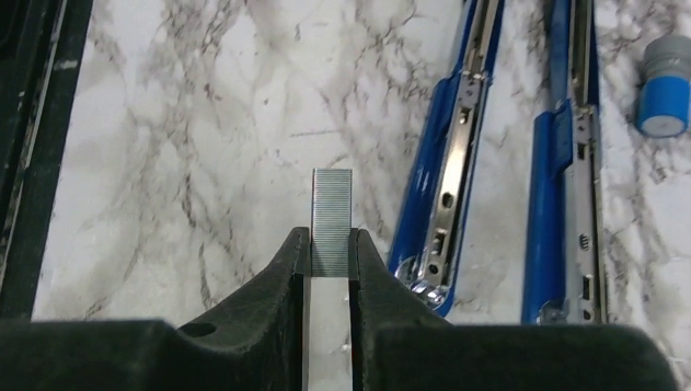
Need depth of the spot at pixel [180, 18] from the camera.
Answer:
Around 30.0 centimetres.
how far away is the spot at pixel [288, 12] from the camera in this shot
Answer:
Around 31.2 centimetres.
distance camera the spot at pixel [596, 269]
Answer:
Around 23.5 centimetres.
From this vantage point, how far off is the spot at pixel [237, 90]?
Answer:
Around 28.3 centimetres.
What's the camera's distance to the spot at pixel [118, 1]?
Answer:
Around 30.0 centimetres.
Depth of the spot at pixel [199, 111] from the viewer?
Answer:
Around 27.5 centimetres.
